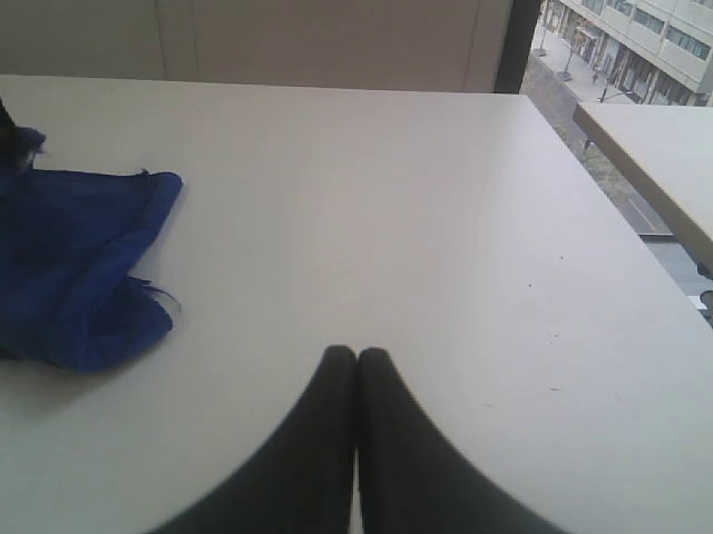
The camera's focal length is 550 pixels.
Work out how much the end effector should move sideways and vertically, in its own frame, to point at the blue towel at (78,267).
Left: 18.5 centimetres, down: 7.5 centimetres.
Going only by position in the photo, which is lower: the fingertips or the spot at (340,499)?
The spot at (340,499).
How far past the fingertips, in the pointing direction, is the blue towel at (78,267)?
24.8 centimetres.
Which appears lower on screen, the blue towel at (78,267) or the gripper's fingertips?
The gripper's fingertips.
